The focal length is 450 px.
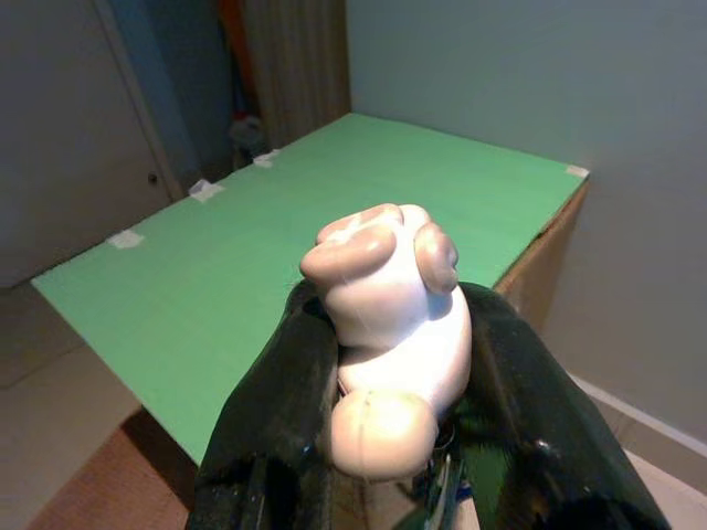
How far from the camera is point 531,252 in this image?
528 mm

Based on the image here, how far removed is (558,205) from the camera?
57.8 centimetres

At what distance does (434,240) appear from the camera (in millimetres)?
73

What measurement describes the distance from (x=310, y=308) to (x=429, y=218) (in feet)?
0.09

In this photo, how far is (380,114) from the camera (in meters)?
0.82

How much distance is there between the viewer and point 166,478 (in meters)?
0.85

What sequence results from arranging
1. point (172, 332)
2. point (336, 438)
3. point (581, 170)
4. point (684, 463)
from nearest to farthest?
point (336, 438)
point (172, 332)
point (581, 170)
point (684, 463)

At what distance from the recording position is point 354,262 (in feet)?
0.23

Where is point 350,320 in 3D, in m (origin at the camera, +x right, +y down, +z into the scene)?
(-0.001, 0.009, 0.071)

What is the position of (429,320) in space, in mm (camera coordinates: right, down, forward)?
(12, 9, 73)

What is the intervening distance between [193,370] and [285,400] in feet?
1.34

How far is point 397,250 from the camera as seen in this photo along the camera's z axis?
0.236 feet

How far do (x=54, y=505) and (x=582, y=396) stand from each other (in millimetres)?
1062

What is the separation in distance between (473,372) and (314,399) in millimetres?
27

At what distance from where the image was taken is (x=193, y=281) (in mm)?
535

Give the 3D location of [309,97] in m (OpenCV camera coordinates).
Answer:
(-0.111, -0.408, 1.079)

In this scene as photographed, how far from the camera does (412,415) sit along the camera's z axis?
0.211ft

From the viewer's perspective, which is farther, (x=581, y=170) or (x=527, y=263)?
(x=581, y=170)

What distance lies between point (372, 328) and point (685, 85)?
59.7 cm

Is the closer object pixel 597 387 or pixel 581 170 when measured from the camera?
pixel 581 170

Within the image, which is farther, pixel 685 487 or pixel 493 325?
pixel 685 487

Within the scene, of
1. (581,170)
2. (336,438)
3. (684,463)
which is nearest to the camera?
(336,438)

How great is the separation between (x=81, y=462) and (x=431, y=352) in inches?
41.58
